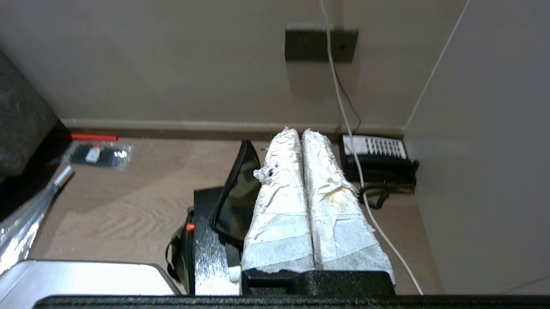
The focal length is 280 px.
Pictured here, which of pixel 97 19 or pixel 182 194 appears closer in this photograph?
pixel 97 19

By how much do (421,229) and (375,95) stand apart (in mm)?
405

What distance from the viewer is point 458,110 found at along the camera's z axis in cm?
63.1

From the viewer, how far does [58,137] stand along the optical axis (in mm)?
971

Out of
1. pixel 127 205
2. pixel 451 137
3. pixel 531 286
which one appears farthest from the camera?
pixel 127 205

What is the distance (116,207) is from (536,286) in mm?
967

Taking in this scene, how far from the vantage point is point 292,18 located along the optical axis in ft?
2.119

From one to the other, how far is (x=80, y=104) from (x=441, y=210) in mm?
1107

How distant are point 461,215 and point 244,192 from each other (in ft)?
1.611

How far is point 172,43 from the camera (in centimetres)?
70.8

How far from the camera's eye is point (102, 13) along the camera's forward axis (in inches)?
25.70

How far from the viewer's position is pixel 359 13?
63.1cm

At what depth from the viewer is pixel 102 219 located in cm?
79.6

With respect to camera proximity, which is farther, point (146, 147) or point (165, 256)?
point (146, 147)

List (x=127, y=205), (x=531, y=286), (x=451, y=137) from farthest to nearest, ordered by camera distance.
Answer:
1. (x=127, y=205)
2. (x=451, y=137)
3. (x=531, y=286)

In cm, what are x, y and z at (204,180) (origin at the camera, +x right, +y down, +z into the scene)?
(-22.8, 8.0, 87.5)

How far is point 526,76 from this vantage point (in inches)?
17.74

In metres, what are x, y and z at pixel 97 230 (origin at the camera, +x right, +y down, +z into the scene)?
(-0.506, 0.213, 0.775)

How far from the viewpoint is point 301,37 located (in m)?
0.676

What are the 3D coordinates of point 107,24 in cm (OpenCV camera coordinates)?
(-41.5, -32.4, 67.3)

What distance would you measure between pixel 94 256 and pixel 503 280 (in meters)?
0.929

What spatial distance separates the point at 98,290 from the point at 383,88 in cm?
80.8

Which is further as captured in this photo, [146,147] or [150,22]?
[146,147]
